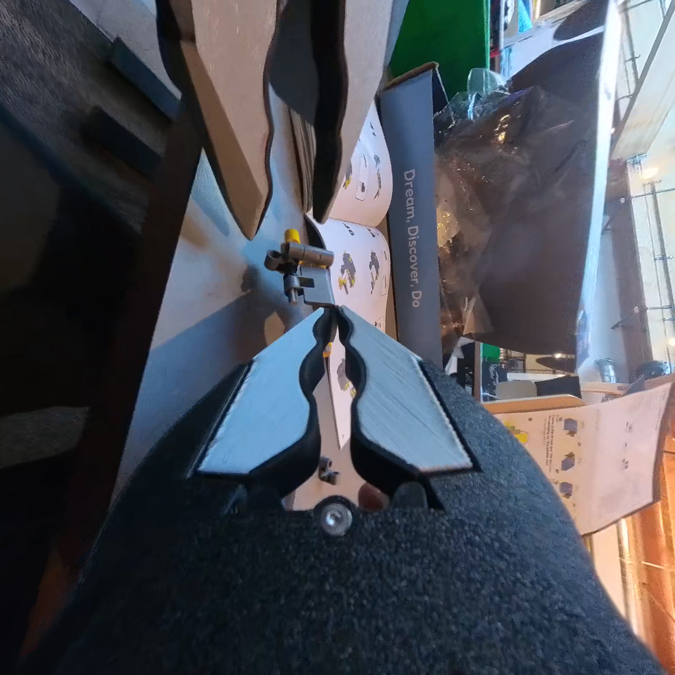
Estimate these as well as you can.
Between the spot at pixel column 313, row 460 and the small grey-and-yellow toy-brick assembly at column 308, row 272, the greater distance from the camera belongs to the small grey-and-yellow toy-brick assembly at column 308, row 272.
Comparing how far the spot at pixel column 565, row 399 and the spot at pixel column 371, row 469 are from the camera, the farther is the spot at pixel column 565, row 399.
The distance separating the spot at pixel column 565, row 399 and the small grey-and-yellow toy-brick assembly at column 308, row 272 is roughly 57.6 cm.
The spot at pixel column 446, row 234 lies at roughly 32.4 cm from the camera.
